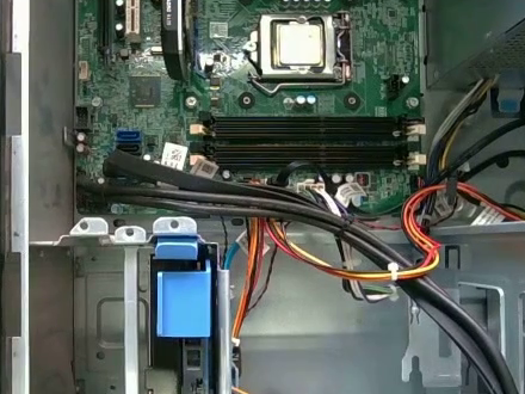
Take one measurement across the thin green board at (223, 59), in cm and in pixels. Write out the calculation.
True size ≈ 24.3 cm
Opposite edges: (78, 62), (418, 55)
Size in pixels = √((418 - 78)² + (62 - 55)²) = 340 px
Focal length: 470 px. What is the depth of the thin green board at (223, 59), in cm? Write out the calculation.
Depth = focal length × true size / size in pixels = 470 × 24.3 / 340 = 33.6 cm
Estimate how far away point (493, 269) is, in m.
0.26
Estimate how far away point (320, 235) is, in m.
0.35
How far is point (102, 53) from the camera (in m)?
0.33
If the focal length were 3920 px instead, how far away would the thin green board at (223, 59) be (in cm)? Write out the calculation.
Depth = focal length × true size / size in pixels = 3920 × 24.3 / 340 = 280.2 cm
